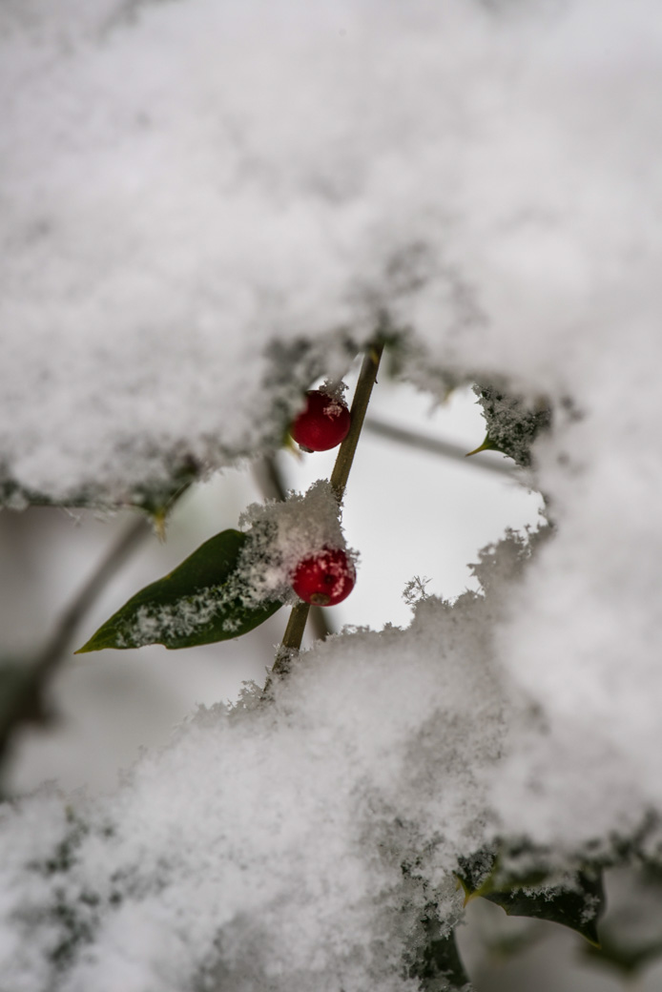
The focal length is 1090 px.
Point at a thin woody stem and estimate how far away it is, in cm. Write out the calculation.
Location: (340, 492)
Opposite edges: (265, 692), (382, 343)
Apparent size = sqrt((382 - 265)^2 + (692 - 343)^2) = 368 px
Real size ≈ 5.0 cm
Distance = focal length * real size / apparent size = 1090 * 5.0 / 368 = 14.8 cm
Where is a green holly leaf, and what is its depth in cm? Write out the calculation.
Location: (189, 603)
Opposite edges: (75, 652), (242, 581)
Apparent size = sqrt((242 - 75)^2 + (652 - 581)^2) = 181 px
Real size ≈ 2.4 cm
Distance = focal length * real size / apparent size = 1090 * 2.4 / 181 = 14.5 cm
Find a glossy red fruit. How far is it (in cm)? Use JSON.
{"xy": [321, 422], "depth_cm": 15.2}
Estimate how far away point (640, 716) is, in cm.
11.6
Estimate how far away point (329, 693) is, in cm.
14.2
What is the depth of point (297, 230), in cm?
12.0
